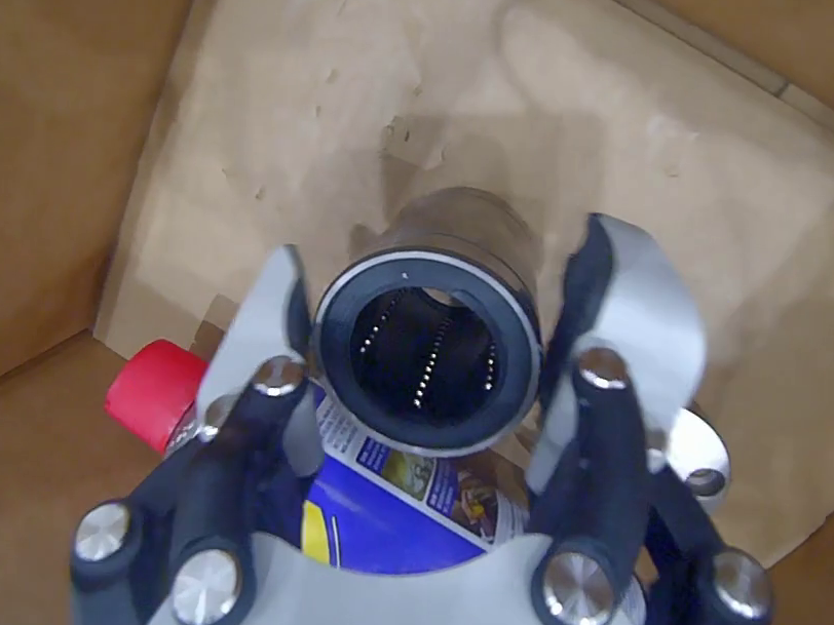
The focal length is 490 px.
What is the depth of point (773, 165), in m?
0.14
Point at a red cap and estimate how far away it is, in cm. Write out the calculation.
Position in the image: (153, 383)
Opposite edges: (130, 432), (186, 350)
Size in the image = √((186 − 130)² + (432 − 350)²) = 99 px
Physical size ≈ 3.2 cm
Depth = focal length × physical size ÷ size in the image = 490 × 3.2 ÷ 99 = 15.8 cm
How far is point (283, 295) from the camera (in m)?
0.10
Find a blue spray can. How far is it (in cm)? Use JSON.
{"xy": [390, 516], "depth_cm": 14.2}
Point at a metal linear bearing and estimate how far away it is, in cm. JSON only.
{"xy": [424, 366], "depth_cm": 11.5}
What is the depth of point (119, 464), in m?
0.18
